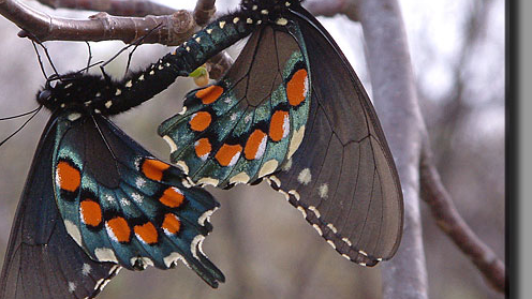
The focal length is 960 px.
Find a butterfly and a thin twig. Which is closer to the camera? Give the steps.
Butterfly: pixel (293, 124), depth ≈ 17.8 cm
Thin twig: pixel (42, 19), depth ≈ 15.6 cm
Depths: 15.6 < 17.8
Answer: thin twig
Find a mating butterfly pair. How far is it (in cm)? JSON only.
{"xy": [210, 146], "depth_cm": 17.7}
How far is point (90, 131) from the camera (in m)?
0.197
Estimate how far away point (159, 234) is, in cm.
19.0
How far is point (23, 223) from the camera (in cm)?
19.7
